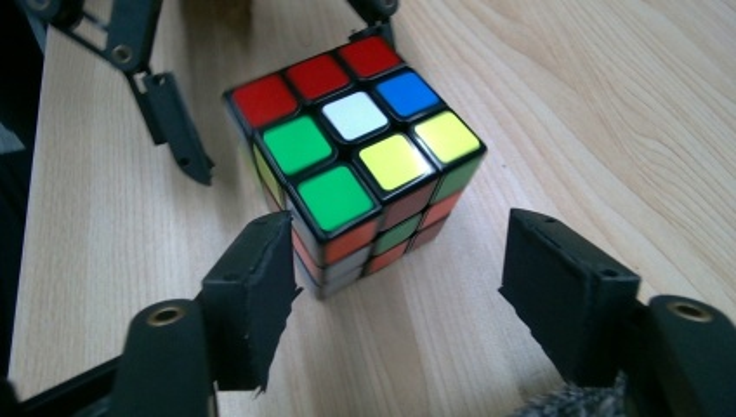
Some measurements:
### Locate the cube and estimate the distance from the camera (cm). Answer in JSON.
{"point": [356, 160], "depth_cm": 10.3}

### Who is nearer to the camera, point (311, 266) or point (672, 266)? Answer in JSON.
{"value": "point (311, 266)"}

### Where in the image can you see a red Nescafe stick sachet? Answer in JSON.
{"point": null}

